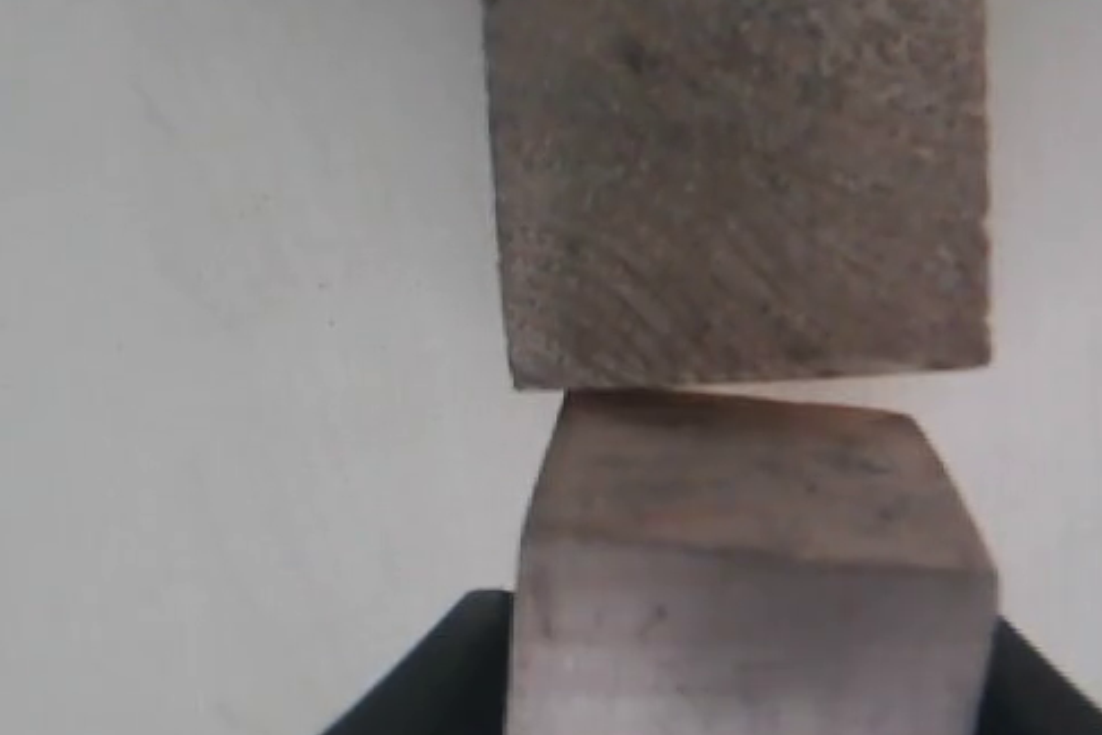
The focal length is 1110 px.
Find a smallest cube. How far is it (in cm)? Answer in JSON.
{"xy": [743, 699], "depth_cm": 8.9}
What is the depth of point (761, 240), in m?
0.10
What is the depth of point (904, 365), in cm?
10.3
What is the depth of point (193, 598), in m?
0.16
